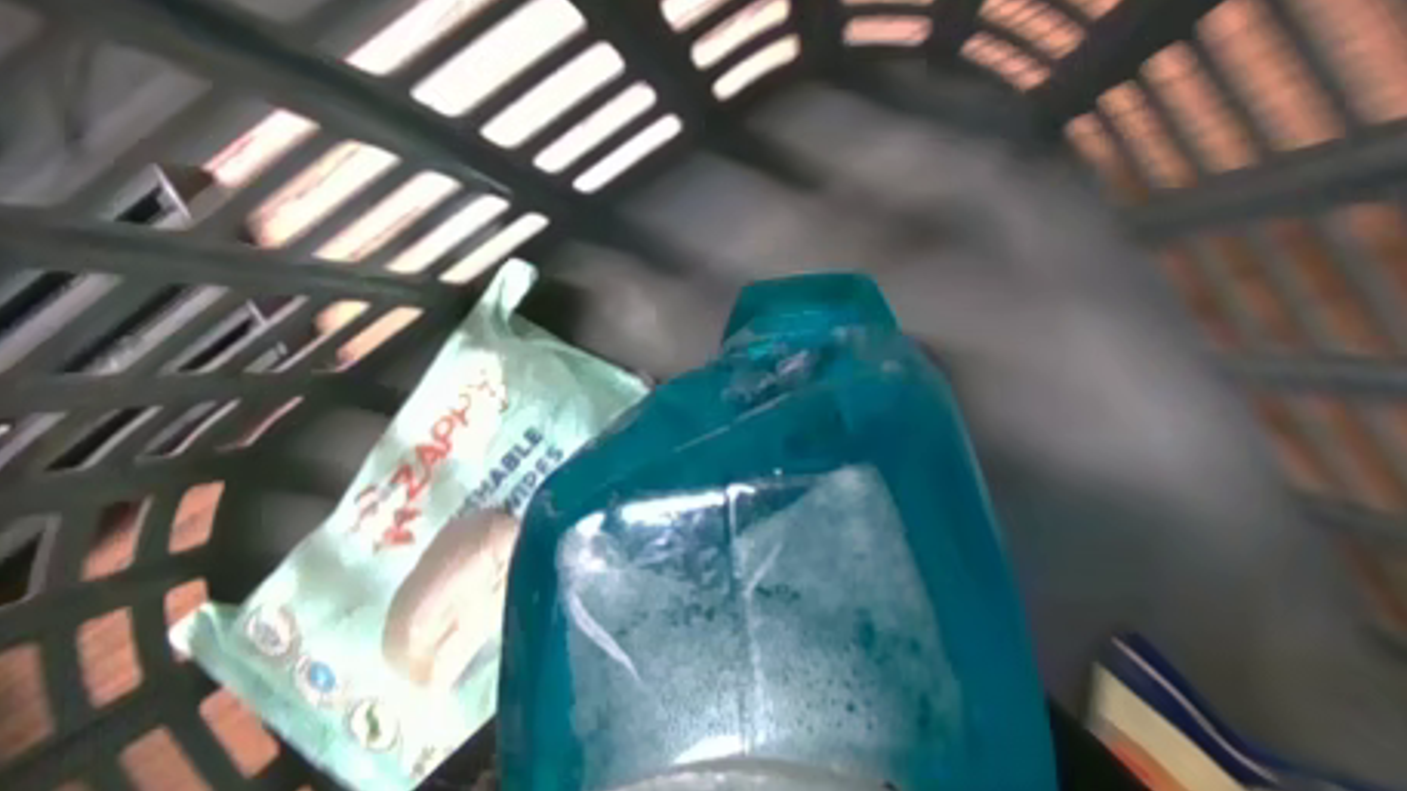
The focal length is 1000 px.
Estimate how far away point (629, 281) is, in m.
0.237
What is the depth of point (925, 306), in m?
0.234
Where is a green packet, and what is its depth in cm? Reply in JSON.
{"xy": [355, 647], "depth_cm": 21.9}
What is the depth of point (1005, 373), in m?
0.235
